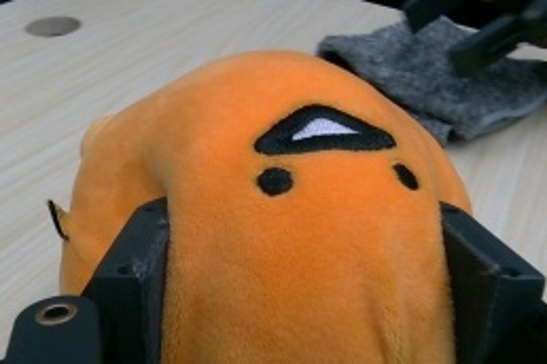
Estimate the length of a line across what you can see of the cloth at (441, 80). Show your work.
Real size ≈ 15.2 cm
Edge pixels: (327, 37), (528, 113)
Size in pixels = √((528 − 327)² + (113 − 37)²) = 215 px
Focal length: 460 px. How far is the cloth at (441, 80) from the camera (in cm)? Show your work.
Distance = focal length × real size / size in pixels = 460 × 15.2 / 215 = 32.5 cm
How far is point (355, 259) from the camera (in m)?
0.074
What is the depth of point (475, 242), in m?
0.081
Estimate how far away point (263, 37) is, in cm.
42.5
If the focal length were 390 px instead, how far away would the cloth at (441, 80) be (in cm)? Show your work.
Distance = focal length × real size / size in pixels = 390 × 15.2 / 215 = 27.6 cm
